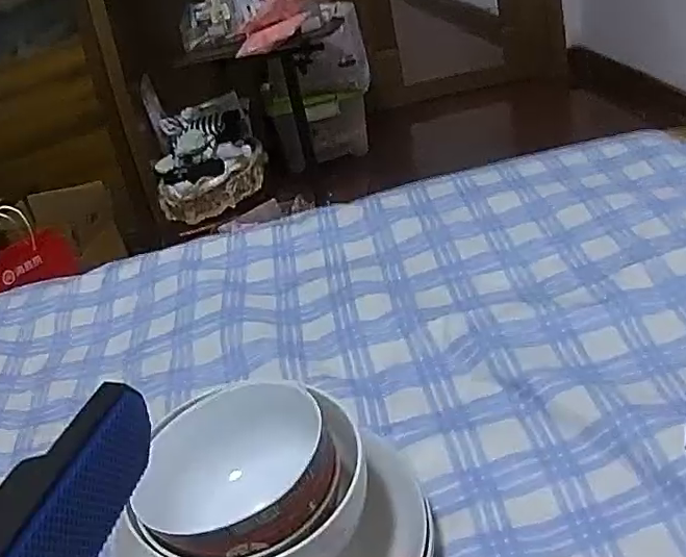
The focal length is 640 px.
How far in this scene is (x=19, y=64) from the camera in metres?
1.45

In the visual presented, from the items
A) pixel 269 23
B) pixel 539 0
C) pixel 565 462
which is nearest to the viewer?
pixel 565 462

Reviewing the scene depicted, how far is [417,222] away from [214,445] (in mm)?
350

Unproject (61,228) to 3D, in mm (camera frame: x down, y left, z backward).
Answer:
(-93, 613, -1301)

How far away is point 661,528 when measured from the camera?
0.996ft

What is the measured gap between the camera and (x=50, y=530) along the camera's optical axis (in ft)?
0.26

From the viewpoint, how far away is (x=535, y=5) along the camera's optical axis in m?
2.13

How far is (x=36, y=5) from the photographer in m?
1.39

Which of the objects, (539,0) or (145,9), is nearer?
(145,9)

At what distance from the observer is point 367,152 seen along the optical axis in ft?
6.43

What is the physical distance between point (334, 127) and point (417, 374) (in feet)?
4.84

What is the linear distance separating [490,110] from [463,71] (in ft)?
0.81

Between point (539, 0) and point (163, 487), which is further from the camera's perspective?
point (539, 0)

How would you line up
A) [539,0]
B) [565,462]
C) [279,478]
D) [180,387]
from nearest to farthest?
1. [279,478]
2. [565,462]
3. [180,387]
4. [539,0]

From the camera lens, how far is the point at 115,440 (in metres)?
0.10

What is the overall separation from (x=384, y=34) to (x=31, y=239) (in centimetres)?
140.8

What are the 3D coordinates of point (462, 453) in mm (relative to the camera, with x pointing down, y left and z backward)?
(110, -72, -387)

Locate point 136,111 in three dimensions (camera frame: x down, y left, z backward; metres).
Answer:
(-0.402, 0.524, -1.515)

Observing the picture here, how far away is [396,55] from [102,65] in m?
1.09

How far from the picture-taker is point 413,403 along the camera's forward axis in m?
0.43

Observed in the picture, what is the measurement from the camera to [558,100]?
209.4cm

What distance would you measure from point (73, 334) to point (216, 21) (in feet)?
3.52

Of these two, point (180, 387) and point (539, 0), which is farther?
point (539, 0)
